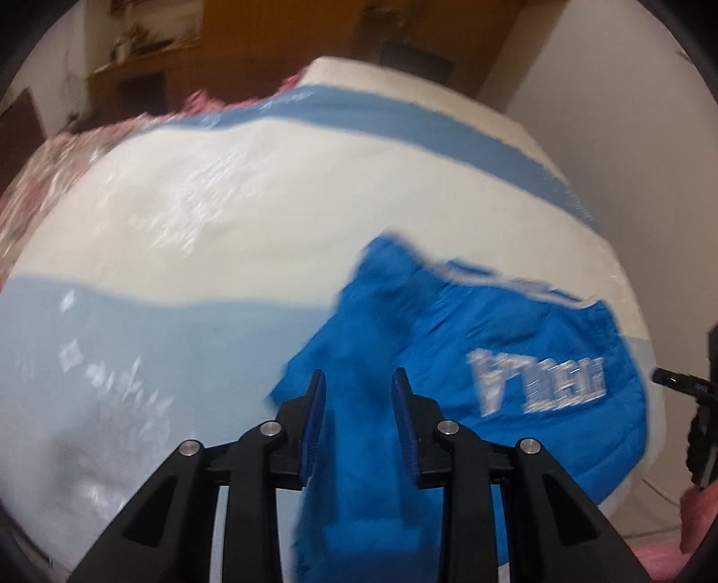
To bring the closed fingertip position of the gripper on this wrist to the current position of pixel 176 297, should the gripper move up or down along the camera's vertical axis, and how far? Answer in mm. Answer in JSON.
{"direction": "up", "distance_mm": 40}

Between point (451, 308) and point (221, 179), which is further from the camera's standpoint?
point (221, 179)

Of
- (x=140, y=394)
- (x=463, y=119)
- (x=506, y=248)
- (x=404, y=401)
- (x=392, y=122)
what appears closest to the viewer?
(x=404, y=401)

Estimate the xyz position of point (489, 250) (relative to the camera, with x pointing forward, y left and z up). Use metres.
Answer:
(0.341, -0.176, 0.073)

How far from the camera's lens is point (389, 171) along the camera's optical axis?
0.363 m

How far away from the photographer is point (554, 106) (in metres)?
1.048

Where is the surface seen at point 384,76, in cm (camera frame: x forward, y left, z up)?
(70.2, -8.3, 78.1)

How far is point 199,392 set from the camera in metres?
0.174

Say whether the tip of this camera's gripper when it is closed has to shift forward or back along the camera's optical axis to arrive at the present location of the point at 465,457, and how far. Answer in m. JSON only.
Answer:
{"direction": "back", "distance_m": 0.066}

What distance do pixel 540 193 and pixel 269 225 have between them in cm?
62.8

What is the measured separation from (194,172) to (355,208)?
0.715ft

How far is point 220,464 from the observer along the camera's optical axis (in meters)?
0.062

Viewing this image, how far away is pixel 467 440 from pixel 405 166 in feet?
1.323

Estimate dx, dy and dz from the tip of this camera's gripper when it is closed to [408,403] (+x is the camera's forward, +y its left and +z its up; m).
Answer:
(-0.035, -0.018, -0.002)

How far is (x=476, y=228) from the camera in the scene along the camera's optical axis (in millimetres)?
356

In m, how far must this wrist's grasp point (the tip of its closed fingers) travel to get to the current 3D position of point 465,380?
0.100

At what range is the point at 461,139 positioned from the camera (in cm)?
53.0

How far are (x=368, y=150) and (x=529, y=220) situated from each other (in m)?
0.319

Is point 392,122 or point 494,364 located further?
point 392,122

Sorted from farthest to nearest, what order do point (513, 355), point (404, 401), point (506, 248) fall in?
point (506, 248)
point (513, 355)
point (404, 401)

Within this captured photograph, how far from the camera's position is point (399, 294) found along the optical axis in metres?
0.207

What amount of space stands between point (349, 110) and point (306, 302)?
44.3cm

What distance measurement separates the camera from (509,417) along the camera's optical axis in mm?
180

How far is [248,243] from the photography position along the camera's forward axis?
9.75 inches

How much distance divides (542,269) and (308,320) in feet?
1.202

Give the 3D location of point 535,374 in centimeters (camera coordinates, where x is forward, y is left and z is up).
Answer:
(20.8, -15.9, -6.4)

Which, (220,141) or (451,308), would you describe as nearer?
(451,308)
